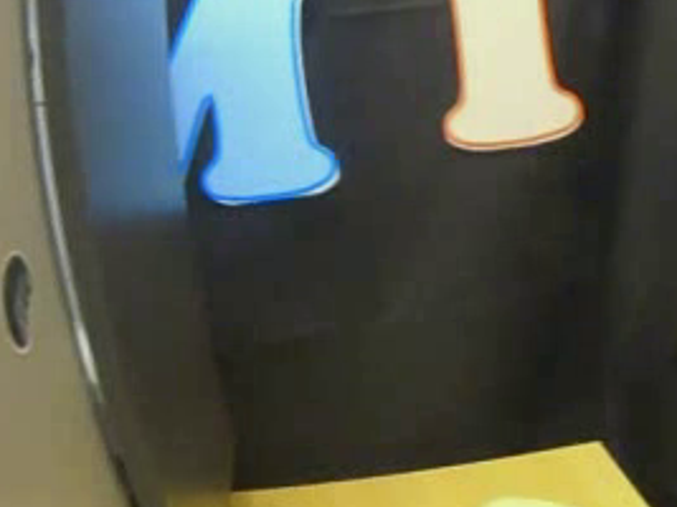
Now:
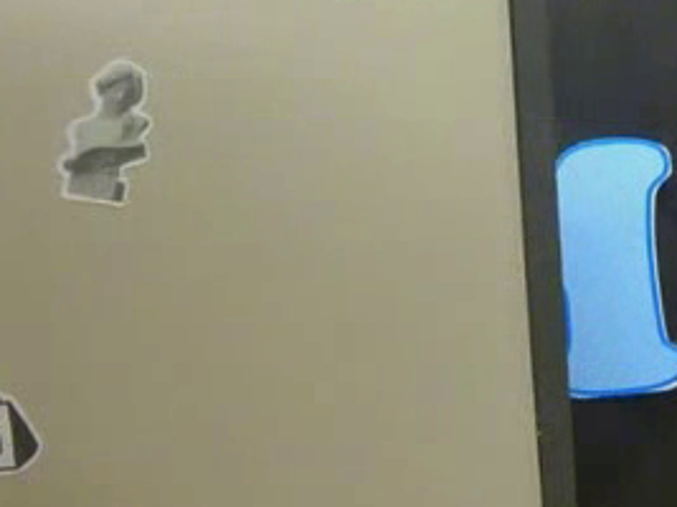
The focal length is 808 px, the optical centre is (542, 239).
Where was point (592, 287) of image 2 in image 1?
[237, 92]
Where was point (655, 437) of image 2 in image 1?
[302, 242]
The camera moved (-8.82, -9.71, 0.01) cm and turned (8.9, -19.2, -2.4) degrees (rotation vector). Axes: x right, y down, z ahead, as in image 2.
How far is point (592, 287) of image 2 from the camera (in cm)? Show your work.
Match in image 1: (237, 92)
Lens distortion: too large to triangulate
Depth ≈ 85.1 cm
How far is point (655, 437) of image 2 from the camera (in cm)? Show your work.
Match in image 1: (302, 242)
Lens distortion: too large to triangulate
Depth ≈ 86.5 cm
